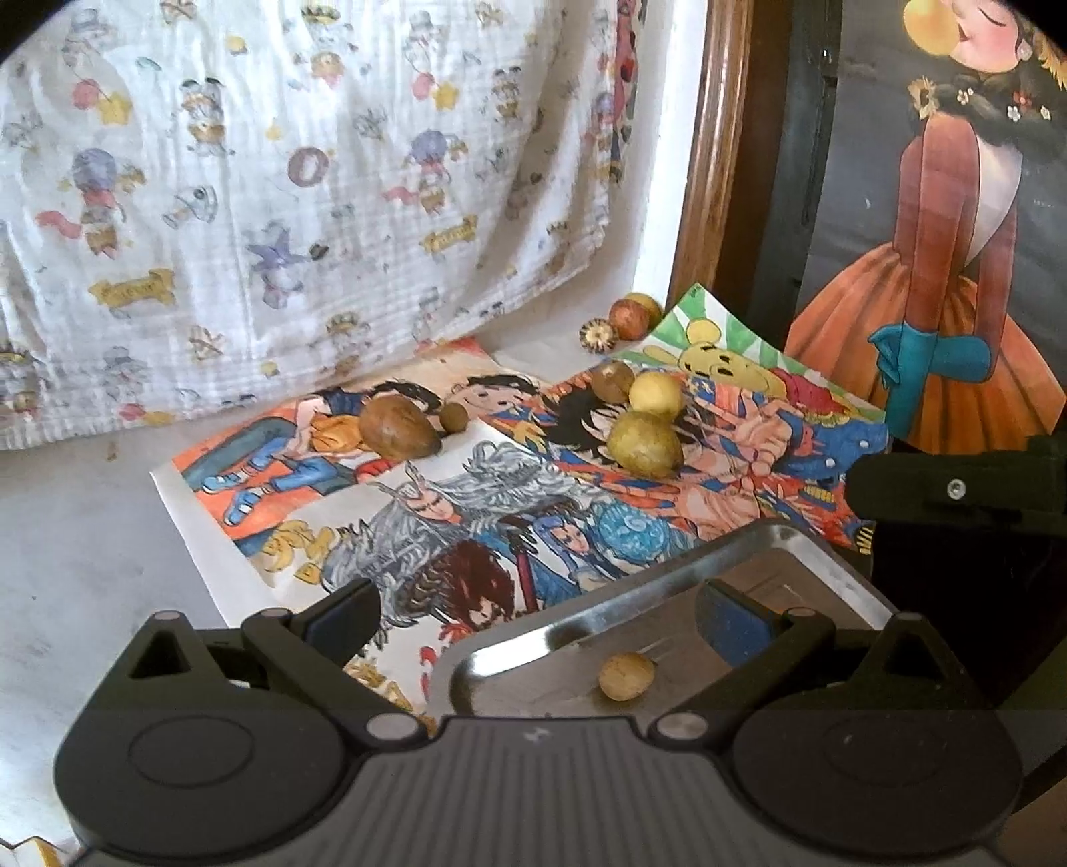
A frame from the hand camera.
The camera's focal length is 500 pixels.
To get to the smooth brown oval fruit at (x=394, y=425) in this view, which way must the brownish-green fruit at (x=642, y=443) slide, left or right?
left

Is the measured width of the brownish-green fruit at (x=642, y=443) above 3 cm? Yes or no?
yes

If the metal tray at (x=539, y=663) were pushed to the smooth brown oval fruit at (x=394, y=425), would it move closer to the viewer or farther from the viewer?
farther

